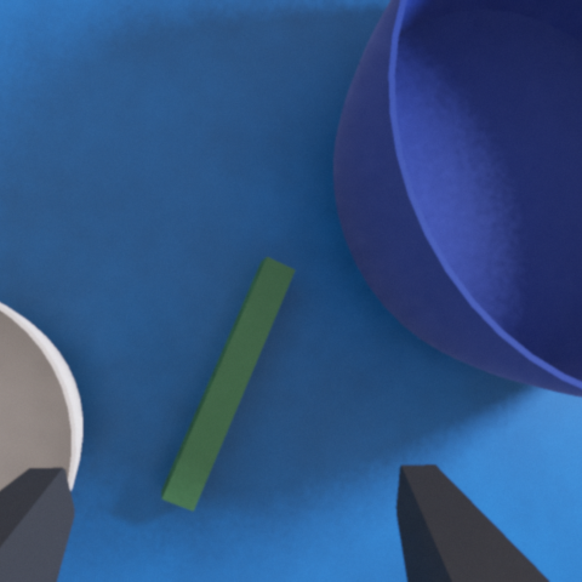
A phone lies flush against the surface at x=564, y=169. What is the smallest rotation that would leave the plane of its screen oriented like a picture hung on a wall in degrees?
90°
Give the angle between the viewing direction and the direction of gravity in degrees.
16°
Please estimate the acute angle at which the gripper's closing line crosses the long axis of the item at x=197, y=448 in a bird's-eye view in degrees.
66°
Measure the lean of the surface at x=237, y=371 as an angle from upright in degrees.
90°
